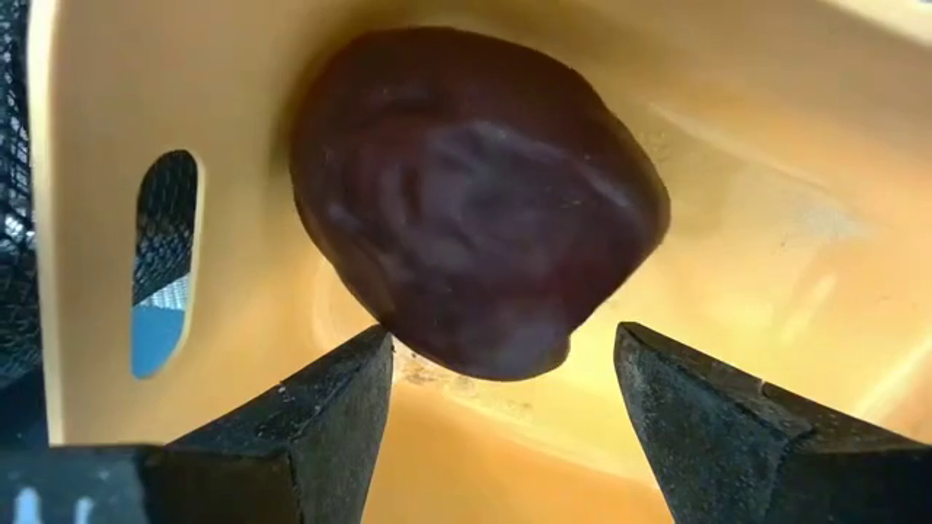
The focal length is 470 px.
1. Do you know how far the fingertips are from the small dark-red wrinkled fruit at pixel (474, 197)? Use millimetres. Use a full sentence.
From the fingertips, the distance to the small dark-red wrinkled fruit at pixel (474, 197) comes to 40mm.
